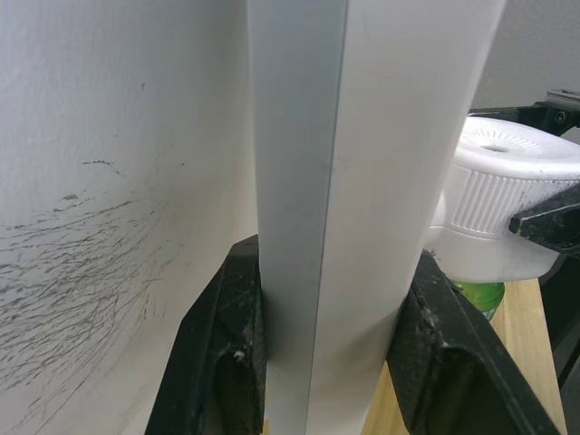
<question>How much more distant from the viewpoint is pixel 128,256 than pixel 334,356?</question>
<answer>0.022 metres.</answer>
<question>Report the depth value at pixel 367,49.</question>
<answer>0.046 metres.</answer>
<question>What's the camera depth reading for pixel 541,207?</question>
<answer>0.090 metres.</answer>
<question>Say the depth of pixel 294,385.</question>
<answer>0.079 metres.</answer>
